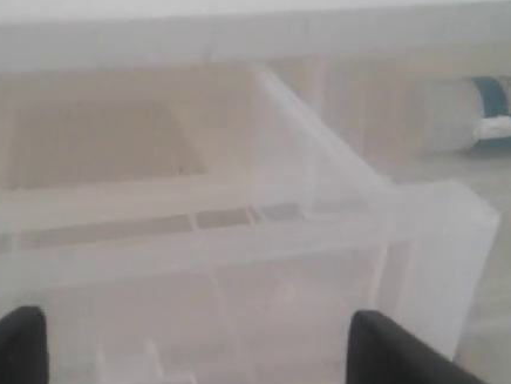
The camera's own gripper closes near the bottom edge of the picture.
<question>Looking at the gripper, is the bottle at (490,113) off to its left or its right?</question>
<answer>right</answer>
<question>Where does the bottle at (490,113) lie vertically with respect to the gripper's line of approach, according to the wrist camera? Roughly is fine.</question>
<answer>up: 19 mm</answer>
